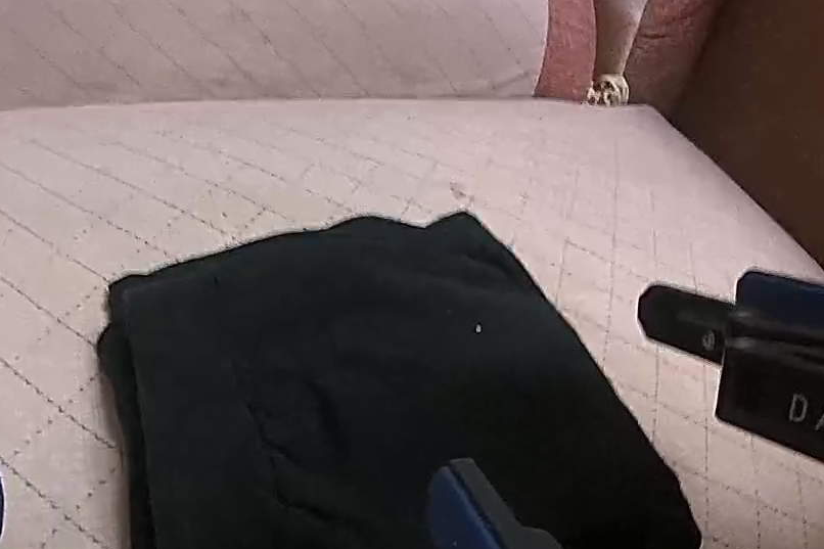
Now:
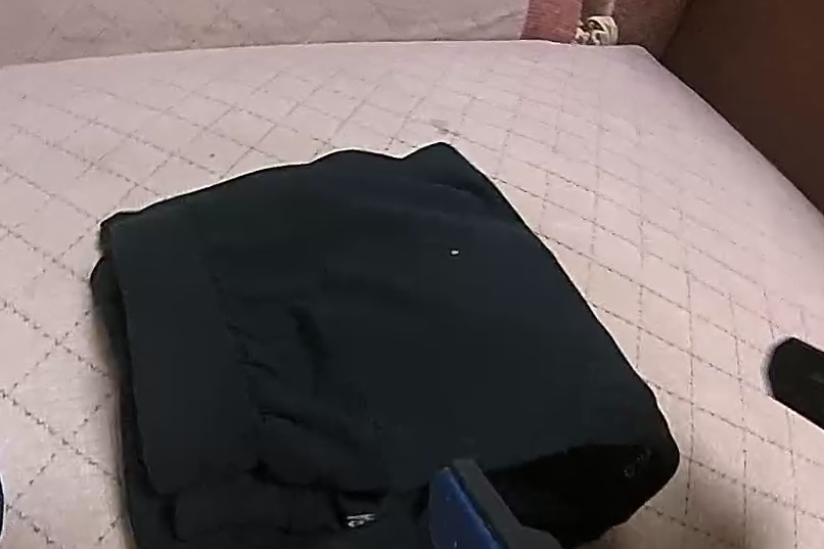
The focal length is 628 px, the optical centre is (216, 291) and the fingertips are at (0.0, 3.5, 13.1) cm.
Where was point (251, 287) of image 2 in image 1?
[269, 363]
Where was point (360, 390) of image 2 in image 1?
[380, 477]
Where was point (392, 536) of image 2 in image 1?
out of view
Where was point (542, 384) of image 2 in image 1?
[567, 470]
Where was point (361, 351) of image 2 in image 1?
[383, 435]
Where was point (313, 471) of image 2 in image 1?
out of view
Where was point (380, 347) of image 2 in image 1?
[403, 431]
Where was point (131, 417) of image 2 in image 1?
[141, 494]
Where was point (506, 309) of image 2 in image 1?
[531, 391]
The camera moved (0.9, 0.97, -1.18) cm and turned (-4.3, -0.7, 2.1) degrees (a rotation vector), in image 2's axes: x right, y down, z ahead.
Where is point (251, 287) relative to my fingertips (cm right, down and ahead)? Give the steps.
Same point in image 1: (269, 363)
Lens distortion: small
Corrected for the turn = (269, 363) rotated by (4.3, 0.7, -2.1) degrees = (278, 314)
Disparity in x = 278 - 251 = 27 px
Pixels from centre = 278 - 216 = 62 px
Depth = (focal length * move right - pixels from centre * move ahead) / disparity = (628 * 0.9 - 62 * (-1.18)) / 27 = (565.2 - (-73.16)) / 27 = 638.36 / 27 = 23.6 cm
Right of the camera = (x - centre x) * depth / focal length = (251 - 216) * 23.6 / 628 = 1.3 cm
Down from the camera = (y - centre y) * depth / focal length = (287 - 291) * 23.6 / 628 = -0.2 cm
Offset = (right, down, depth) - fingertips = (1.3, -0.2, 23.6) - (0.0, 3.5, 13.1) = (1.3, -3.7, 10.5) cm
Between the fingers? no
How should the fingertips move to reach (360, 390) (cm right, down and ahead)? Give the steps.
Same point in image 1: (380, 477)
Lens distortion: too large to triangulate
Depth by eye ≈ 19.5 cm
Right of the camera = (x - centre x) * depth / focal length = (360 - 216) * 19.5 / 628 = 4.5 cm
Down from the camera = (y - centre y) * depth / focal length = (390 - 291) * 19.5 / 628 = 3.1 cm
Offset = (right, down, depth) - fingertips = (4.5, 3.1, 19.5) - (0.0, 3.5, 13.1) = (4.5, -0.4, 6.4) cm
Between the fingers? no
